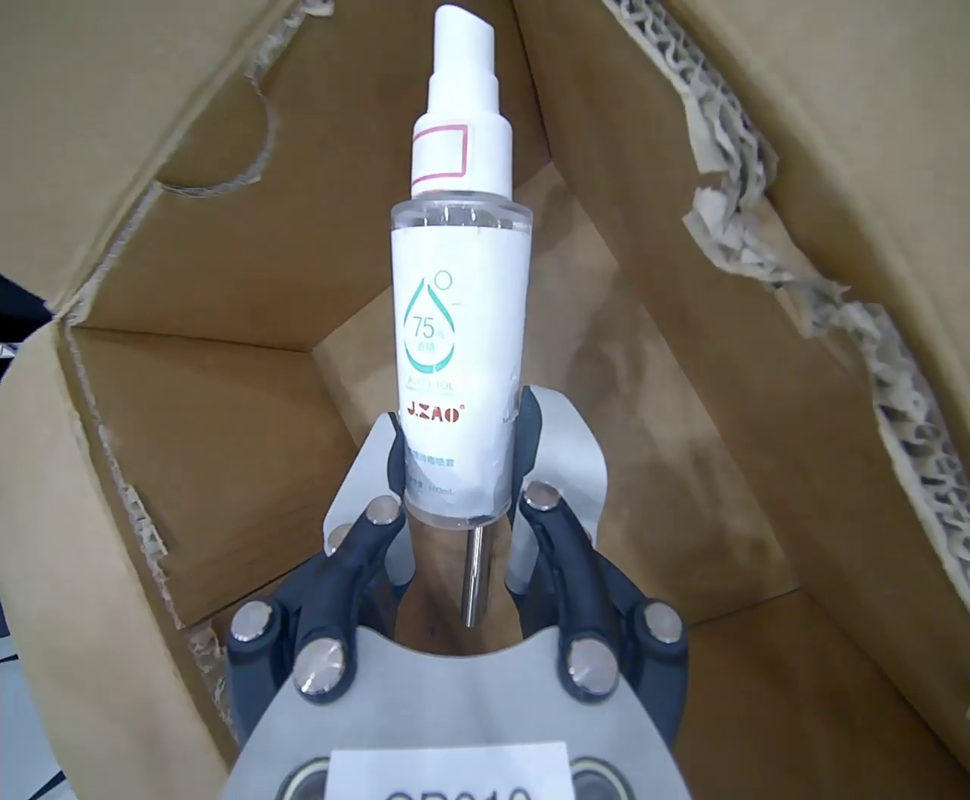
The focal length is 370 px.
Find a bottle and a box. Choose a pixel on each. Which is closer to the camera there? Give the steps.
Bottle: pixel (458, 326), depth ≈ 9.5 cm
Box: pixel (190, 425), depth ≈ 18.6 cm
Compare the depths: 9.5 < 18.6
Closer: bottle
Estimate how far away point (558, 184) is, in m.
0.23
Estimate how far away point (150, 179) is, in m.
0.12
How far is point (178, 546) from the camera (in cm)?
15.6
